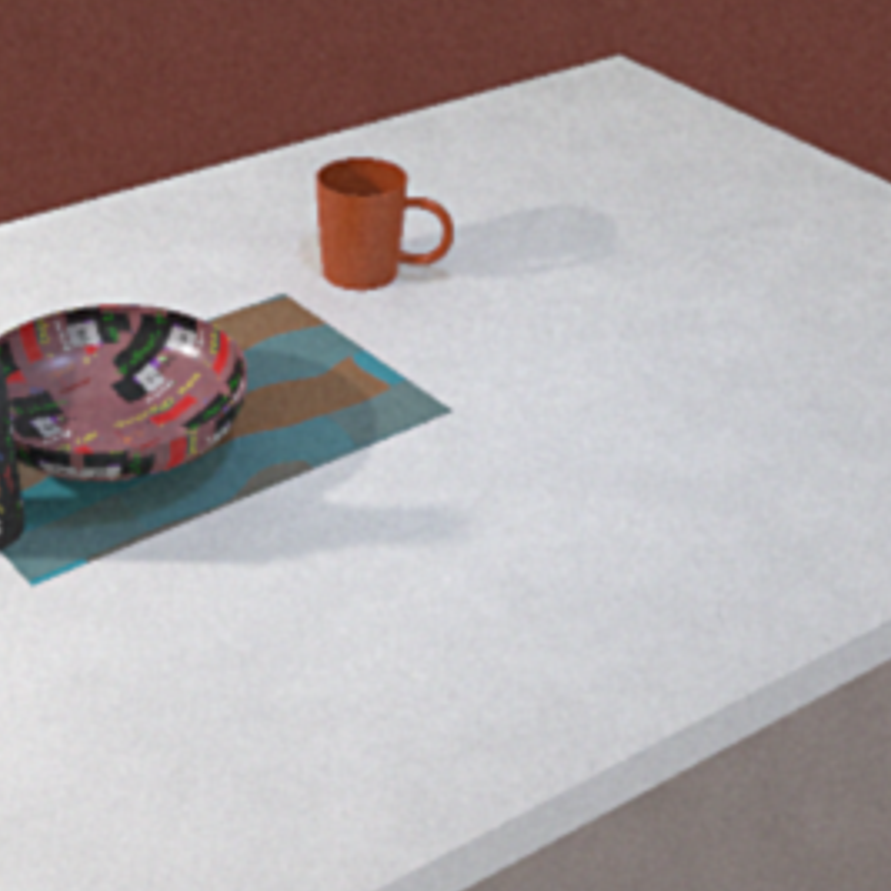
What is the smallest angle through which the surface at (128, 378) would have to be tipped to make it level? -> 23 degrees
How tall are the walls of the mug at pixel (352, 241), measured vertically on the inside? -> 3.2 inches
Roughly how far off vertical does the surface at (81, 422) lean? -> 89 degrees
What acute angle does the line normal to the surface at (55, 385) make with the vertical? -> 26 degrees
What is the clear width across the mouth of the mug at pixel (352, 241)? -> 2.8 inches
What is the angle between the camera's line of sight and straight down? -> 56 degrees
